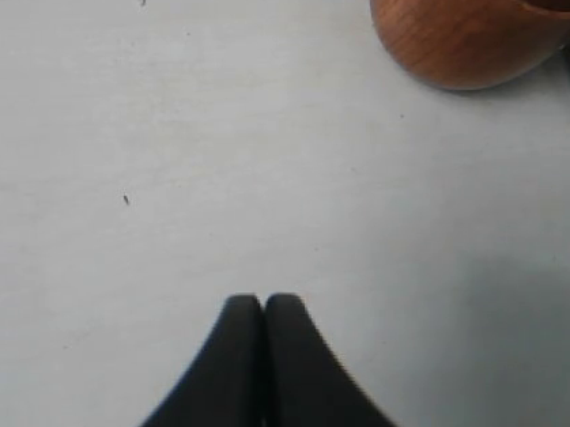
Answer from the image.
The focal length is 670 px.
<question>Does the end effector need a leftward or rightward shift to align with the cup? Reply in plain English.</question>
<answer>Easy: right.</answer>
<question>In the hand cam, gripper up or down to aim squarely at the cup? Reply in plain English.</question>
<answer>Go up.</answer>
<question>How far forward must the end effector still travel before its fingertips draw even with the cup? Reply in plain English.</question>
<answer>Approx. 0.116 m.</answer>
